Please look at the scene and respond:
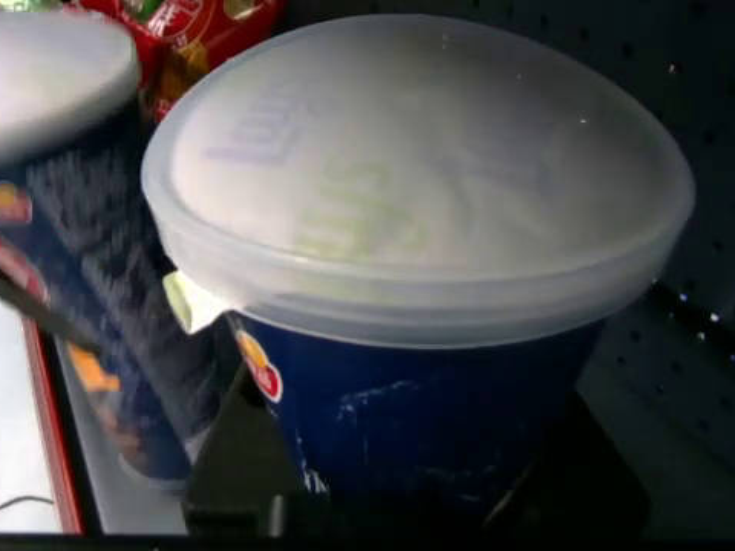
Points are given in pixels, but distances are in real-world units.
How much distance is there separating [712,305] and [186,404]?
25.9 cm

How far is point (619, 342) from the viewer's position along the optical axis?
30.2 cm

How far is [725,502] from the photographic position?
0.864 ft

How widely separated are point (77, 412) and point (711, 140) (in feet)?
1.211

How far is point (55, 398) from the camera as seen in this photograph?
0.993 ft

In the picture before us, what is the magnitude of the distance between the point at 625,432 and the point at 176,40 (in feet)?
1.611

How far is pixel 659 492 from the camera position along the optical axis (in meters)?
0.271

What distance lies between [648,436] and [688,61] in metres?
0.196

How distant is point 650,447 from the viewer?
28.5 centimetres

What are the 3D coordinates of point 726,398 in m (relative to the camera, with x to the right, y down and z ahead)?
(0.183, 0.063, 0.264)

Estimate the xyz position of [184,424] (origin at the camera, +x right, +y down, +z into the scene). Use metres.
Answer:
(-0.078, 0.064, 0.209)

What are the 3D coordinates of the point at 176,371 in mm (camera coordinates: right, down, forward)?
(-75, 37, 192)

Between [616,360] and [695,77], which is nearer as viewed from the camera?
[695,77]

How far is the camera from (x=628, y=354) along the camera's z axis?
0.298 m

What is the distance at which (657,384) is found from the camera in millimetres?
288

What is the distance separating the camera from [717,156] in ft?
0.769

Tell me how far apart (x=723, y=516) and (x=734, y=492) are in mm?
15

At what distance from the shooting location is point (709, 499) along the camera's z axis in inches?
10.43

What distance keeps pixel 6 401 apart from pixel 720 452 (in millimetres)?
1639
